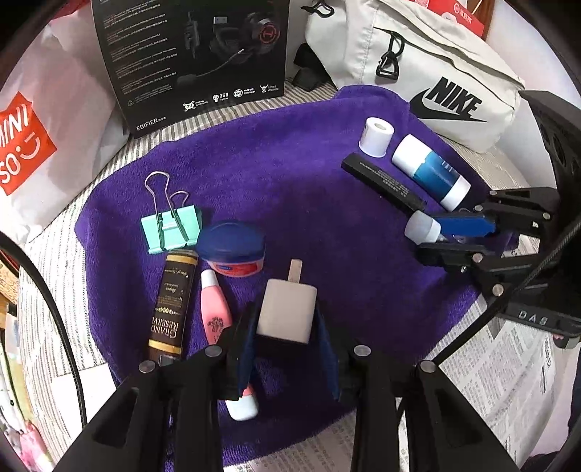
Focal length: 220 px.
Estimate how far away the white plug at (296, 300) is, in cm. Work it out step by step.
Real span ≈ 2.5 cm
Endpoints: (265, 294), (315, 304)
Apparent span = √((315 − 265)² + (304 − 294)²) = 51 px
Distance from the camera = focal length × real span ÷ apparent span = 220 × 2.5 ÷ 51 = 10.8 cm
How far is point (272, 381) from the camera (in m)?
0.11
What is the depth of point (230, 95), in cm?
22.3
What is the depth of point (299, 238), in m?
0.15
